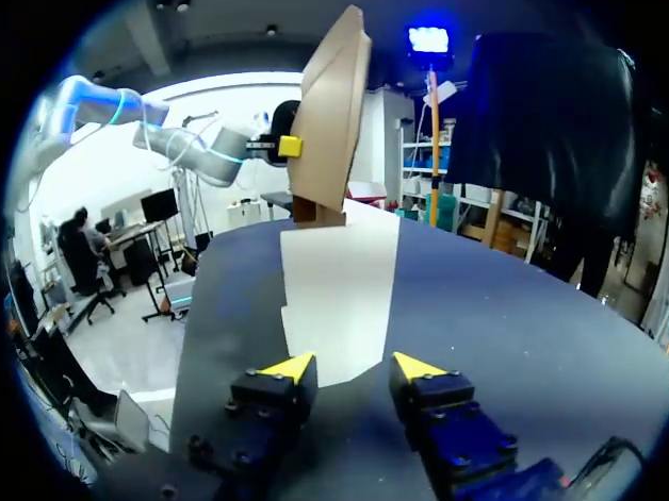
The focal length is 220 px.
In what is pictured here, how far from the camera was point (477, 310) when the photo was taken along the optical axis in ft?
0.851

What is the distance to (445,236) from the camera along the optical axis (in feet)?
2.015

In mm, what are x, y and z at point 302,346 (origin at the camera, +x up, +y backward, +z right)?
(-68, -148, -24)

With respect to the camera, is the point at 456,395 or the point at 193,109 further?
the point at 193,109

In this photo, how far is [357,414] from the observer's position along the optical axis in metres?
0.141

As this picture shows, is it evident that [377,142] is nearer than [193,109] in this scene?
No

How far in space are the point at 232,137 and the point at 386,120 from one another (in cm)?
363.6

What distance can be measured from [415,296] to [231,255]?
16.44 inches

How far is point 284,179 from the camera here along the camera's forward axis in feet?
9.850

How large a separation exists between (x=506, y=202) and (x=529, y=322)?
2.567 meters

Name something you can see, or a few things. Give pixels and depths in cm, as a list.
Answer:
- box [330,123]: 15.6 cm

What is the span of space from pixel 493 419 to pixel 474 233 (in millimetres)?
2993

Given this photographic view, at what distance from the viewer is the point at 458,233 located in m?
2.838

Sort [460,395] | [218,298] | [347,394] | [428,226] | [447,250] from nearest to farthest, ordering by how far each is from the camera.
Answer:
[460,395] → [347,394] → [218,298] → [447,250] → [428,226]

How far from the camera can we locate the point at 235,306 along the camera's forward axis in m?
0.295

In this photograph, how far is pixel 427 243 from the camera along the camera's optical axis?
550mm

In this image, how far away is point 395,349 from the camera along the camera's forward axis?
0.209 meters

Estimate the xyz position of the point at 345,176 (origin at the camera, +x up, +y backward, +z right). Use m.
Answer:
(0.045, -0.130, 0.006)
